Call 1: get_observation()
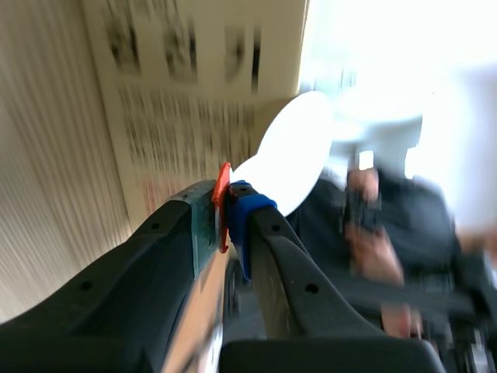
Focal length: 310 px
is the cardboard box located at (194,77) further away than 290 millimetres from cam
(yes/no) no
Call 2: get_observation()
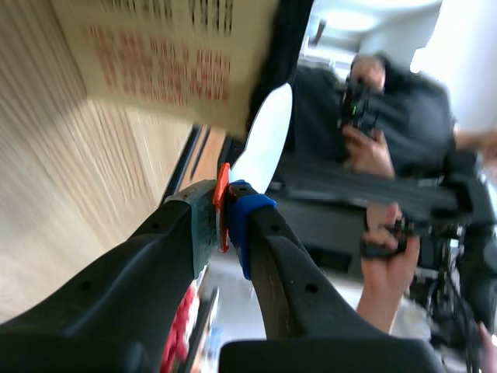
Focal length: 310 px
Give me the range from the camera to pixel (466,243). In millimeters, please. 776 millimetres.
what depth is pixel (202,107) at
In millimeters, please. The camera is 166 millimetres from pixel (202,107).
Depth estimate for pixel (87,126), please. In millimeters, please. Approximately 195 millimetres.
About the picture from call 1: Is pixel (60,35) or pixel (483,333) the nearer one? I'd say pixel (60,35).
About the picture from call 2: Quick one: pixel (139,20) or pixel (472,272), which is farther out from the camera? Pixel (472,272) is the farther one.
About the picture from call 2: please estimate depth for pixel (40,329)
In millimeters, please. Pixel (40,329) sits about 50 millimetres away.
